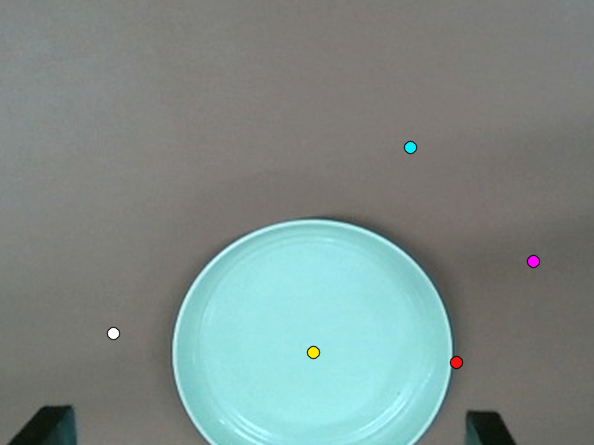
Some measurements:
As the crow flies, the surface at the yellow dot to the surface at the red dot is 10.7 centimeters.
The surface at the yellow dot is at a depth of 49.4 centimeters.
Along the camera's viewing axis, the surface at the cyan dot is 46.5 centimeters out.
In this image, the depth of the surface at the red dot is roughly 49.5 centimeters.
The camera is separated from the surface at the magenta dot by 47.8 centimeters.
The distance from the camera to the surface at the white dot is 50.1 centimeters.
